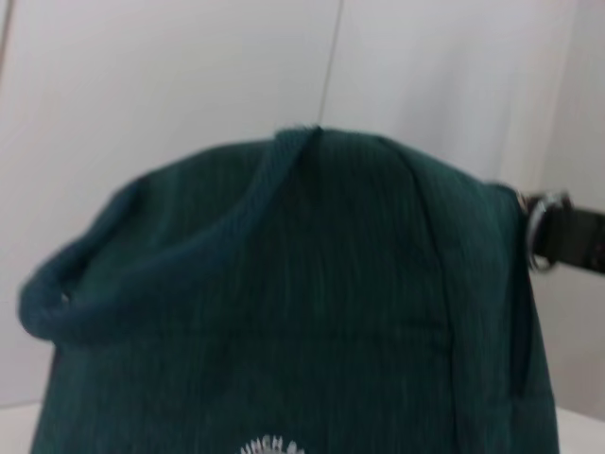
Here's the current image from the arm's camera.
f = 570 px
Looking at this photo, is the surface at <132, 138> farther from the camera than the surface at <319, 99>? True or false?
=> false
What's the depth of the surface at <596, 21> in this frame?
=> 65.6 inches
What is the distance between the camera and the surface at <375, 35>?
=> 30.1 inches
what is distance of the surface at <563, 333> to the camera
=> 64.6 inches
Check if the surface at <548, 76> is closer to camera than the surface at <101, 55>. True or false?
=> false
What's the straight distance from the surface at <132, 138> over to the surface at <596, 21>?
=> 64.3 inches
